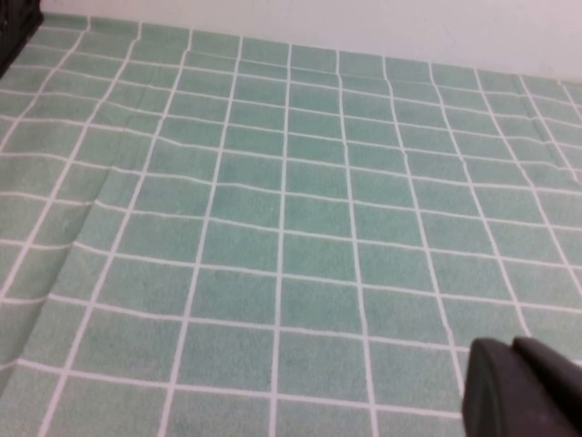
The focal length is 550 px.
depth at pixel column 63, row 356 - 23.4 cm
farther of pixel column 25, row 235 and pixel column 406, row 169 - pixel column 406, row 169
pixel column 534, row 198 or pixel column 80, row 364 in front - pixel column 80, row 364
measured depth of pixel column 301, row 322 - 26.7 cm
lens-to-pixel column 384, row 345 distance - 26.6 cm
